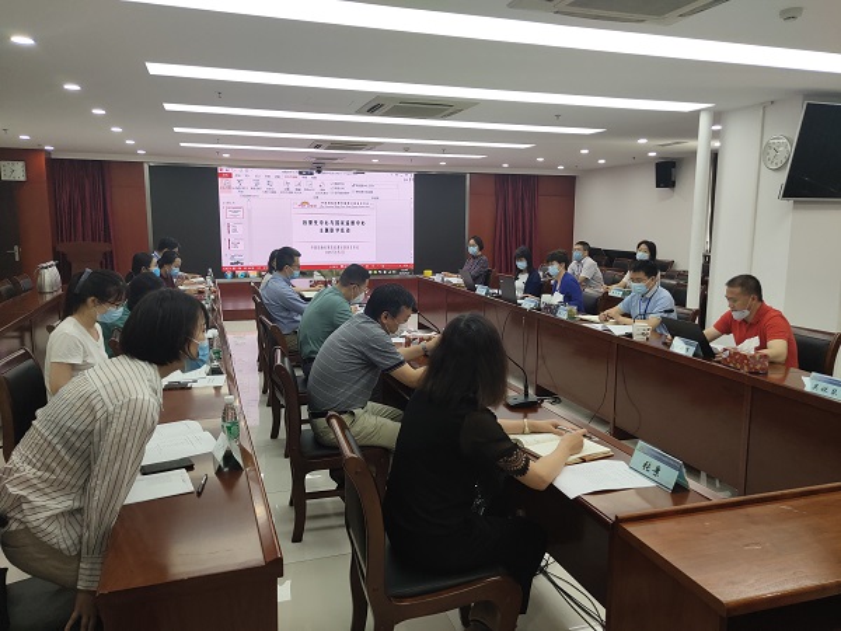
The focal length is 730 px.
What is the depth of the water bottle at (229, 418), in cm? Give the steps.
Endpoints: (227, 395), (231, 440)
True span ~ 15.5 cm
Span in the image = sqrt((231 - 227)**2 + (440 - 395)**2) = 45 px
Depth = focal length * true span / span in the image = 730 * 15.5 / 45 = 251.4 cm
